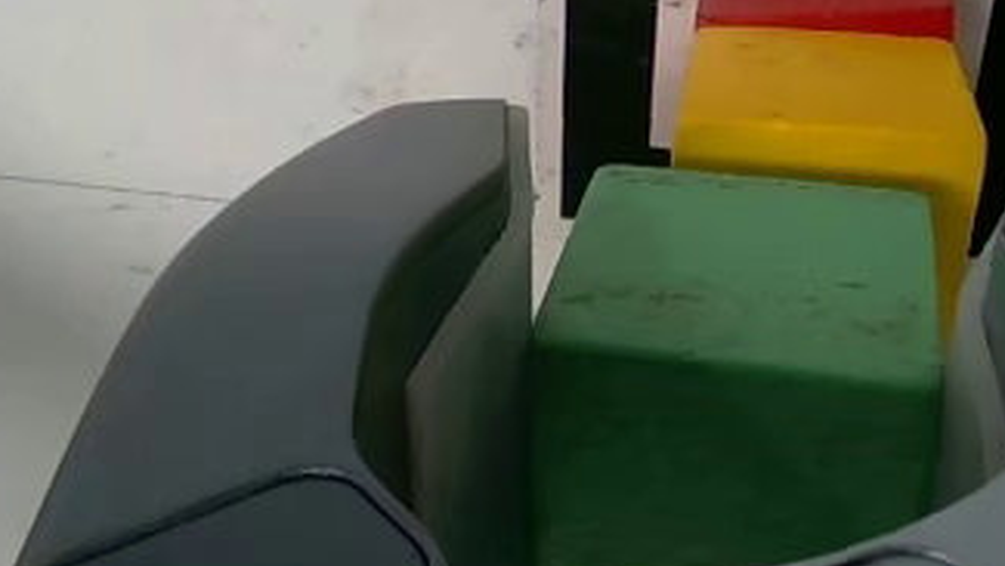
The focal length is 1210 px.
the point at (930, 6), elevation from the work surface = 3.7 centimeters
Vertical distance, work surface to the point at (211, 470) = 17.2 centimeters
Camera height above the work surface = 22.9 centimeters
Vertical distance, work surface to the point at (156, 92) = 0.0 centimeters
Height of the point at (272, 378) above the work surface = 16.3 centimeters
